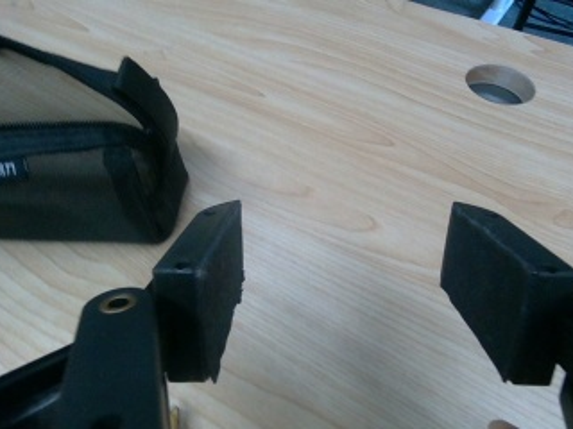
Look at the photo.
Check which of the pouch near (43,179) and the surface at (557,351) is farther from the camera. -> The pouch near (43,179)
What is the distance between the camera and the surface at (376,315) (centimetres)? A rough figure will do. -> 18 centimetres
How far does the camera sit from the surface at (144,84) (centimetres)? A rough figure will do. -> 16 centimetres
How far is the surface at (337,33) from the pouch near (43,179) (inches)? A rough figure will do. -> 10 inches
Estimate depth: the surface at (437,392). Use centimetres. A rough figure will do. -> 16 centimetres
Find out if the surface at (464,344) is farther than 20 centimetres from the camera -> No
